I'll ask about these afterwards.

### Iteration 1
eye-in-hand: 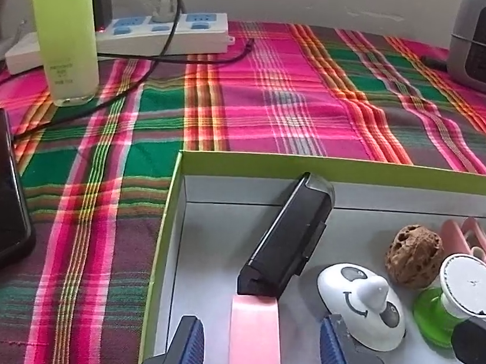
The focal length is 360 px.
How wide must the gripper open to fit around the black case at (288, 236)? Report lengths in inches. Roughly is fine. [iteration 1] 1 in

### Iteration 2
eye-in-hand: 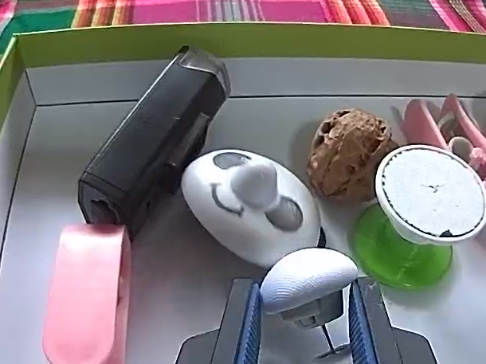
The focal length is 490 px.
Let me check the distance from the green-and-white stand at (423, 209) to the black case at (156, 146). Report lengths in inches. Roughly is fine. 3 in
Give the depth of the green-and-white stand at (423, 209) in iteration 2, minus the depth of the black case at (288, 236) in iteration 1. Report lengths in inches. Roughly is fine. -1 in
